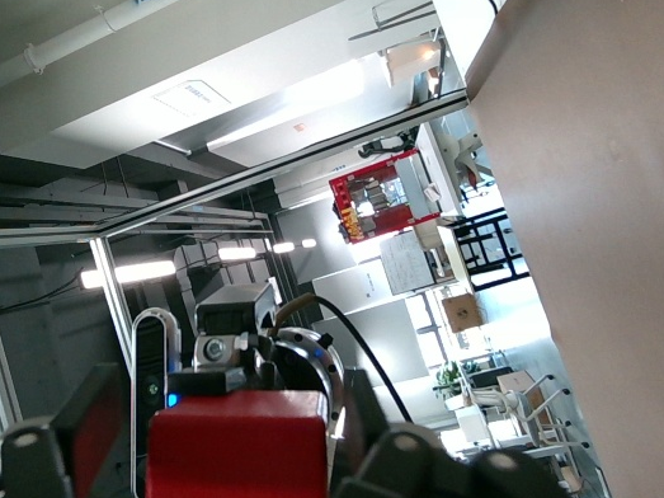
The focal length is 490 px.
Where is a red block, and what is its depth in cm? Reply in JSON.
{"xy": [244, 451], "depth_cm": 18.2}
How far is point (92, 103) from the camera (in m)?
3.112
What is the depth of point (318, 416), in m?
0.182
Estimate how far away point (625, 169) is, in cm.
60.5
